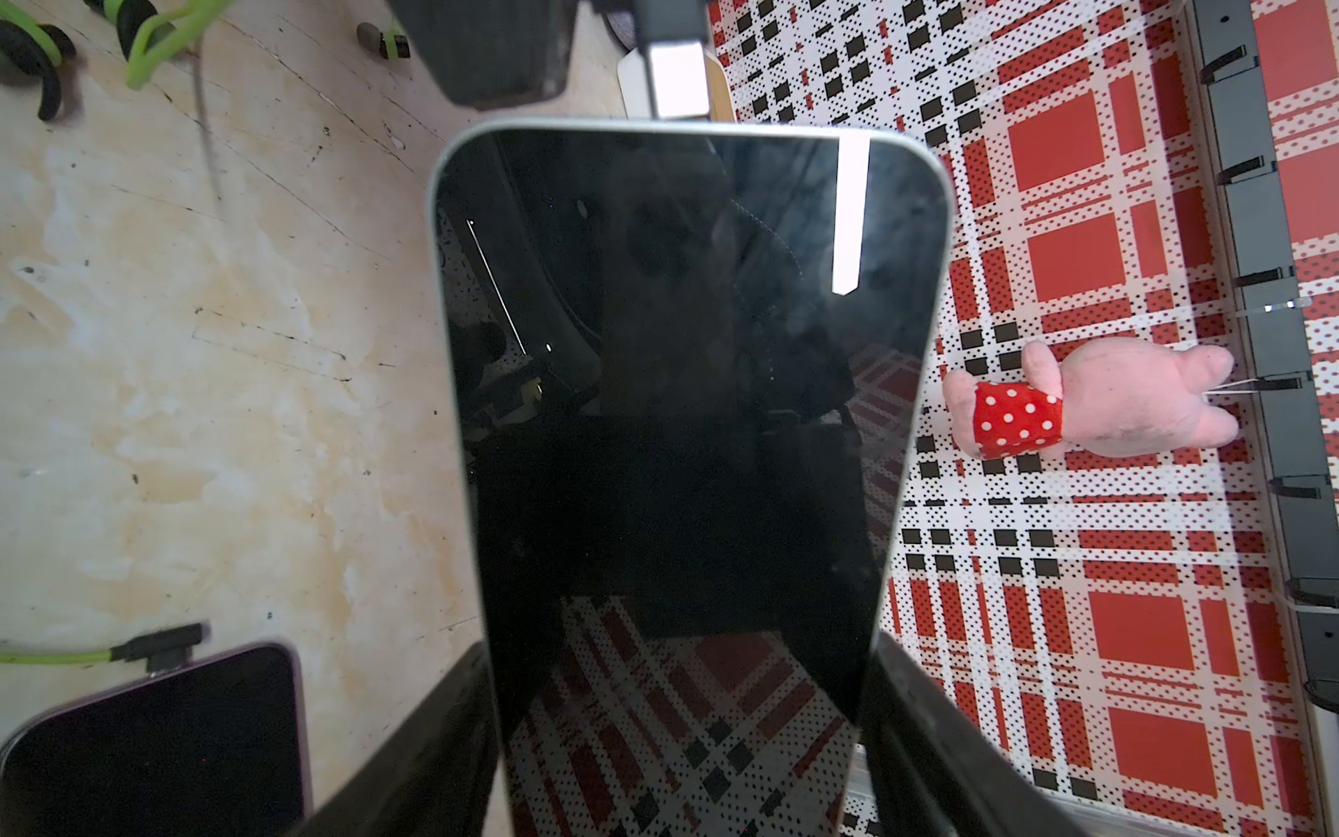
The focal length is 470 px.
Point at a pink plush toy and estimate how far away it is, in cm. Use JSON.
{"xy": [1118, 402], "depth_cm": 39.9}
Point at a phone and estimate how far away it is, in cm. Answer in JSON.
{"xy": [174, 754], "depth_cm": 16.9}
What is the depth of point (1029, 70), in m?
0.49
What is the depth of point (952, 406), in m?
0.48
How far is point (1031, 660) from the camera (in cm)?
53.5
